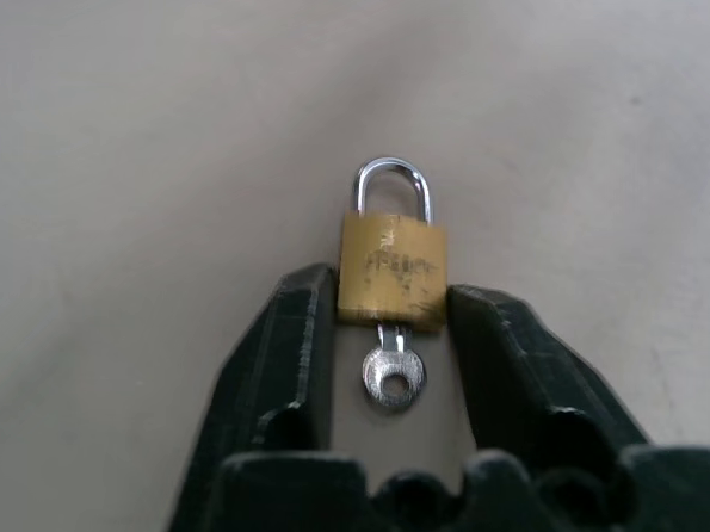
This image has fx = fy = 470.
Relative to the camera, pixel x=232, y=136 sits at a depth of 4 inches.
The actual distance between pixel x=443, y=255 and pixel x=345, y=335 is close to 1 inch.
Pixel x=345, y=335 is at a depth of 4 inches.
